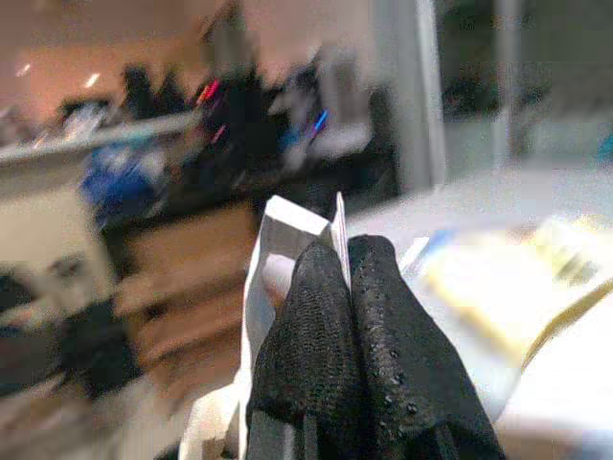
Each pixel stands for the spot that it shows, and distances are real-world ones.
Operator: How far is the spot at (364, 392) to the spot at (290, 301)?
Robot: 2.1 cm
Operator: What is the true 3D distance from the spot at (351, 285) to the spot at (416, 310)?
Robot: 1.3 cm
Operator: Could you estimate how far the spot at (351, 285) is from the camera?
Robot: 7.7 cm
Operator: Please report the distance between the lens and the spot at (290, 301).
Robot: 7.2 cm
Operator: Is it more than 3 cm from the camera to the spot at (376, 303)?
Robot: yes
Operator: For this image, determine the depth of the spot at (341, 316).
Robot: 6.6 cm
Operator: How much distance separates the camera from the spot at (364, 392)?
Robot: 5.9 cm
